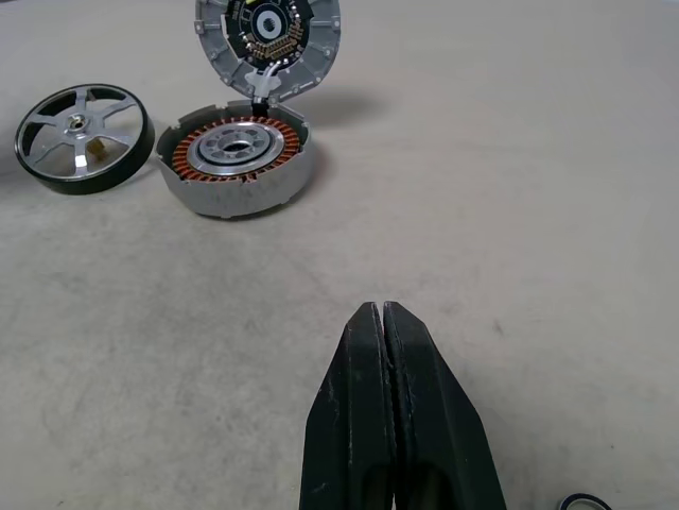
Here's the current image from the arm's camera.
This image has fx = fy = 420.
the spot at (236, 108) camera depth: 265 millimetres.
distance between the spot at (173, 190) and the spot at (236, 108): 72 millimetres.
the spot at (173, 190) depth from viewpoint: 230 millimetres.
